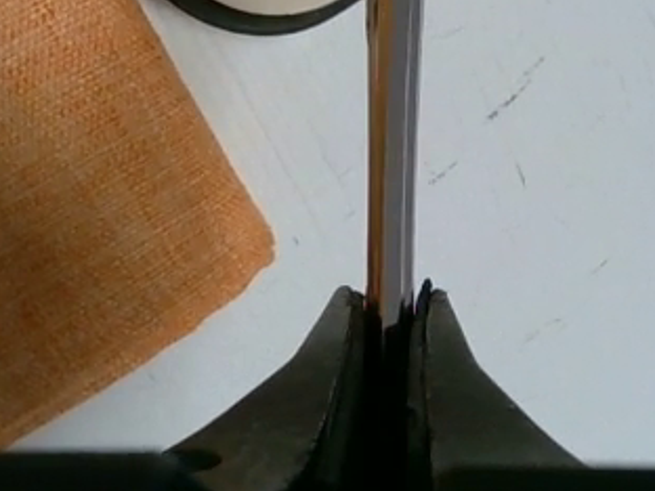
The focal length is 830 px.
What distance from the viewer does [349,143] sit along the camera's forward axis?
0.281 m

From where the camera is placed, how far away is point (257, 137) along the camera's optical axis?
0.865 ft

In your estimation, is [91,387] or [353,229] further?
[353,229]

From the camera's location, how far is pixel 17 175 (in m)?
0.215

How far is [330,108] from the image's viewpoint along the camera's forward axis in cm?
27.2

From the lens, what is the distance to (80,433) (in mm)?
276

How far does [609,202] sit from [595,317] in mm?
59

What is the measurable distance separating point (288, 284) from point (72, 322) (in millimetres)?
82

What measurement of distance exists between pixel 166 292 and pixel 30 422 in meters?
0.051

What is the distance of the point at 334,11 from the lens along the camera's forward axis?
24.2 cm

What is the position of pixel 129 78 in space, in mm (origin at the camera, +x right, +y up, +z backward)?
(-49, 42, -212)

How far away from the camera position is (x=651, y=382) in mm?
426

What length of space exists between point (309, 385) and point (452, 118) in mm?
213

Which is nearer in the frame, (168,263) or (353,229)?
(168,263)

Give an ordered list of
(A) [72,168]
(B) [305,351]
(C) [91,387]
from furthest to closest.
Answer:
1. (C) [91,387]
2. (A) [72,168]
3. (B) [305,351]

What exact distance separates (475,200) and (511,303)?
57 millimetres

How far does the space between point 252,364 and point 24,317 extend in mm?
91

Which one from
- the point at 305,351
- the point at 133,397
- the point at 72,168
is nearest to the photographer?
the point at 305,351

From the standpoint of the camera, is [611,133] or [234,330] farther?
[611,133]

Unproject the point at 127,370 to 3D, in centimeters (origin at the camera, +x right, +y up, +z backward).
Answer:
(-5.5, -3.5, -23.9)

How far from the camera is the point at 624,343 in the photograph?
400 mm

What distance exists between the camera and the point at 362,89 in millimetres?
274

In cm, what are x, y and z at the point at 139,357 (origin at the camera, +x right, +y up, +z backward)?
(-5.1, -3.1, -23.8)
